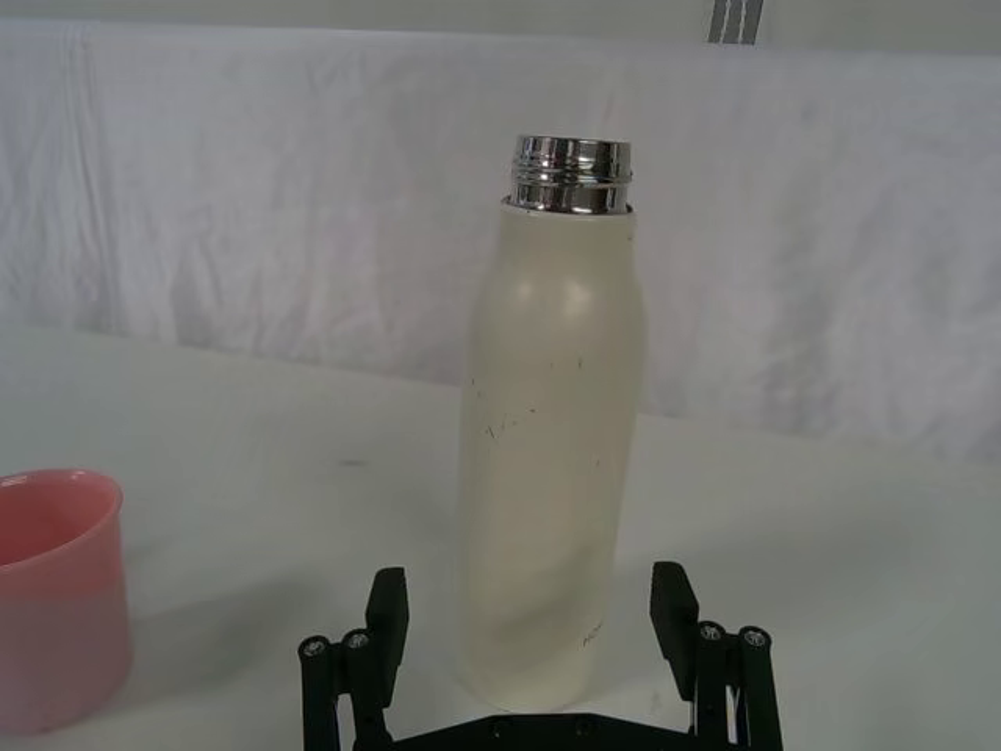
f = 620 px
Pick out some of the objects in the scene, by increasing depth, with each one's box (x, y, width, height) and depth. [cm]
- cream metal bottle: [460, 136, 184, 576]; 19.6 cm
- pink plastic cup: [0, 469, 131, 265]; 22.6 cm
- white cloth: [0, 22, 1001, 438]; 53.4 cm

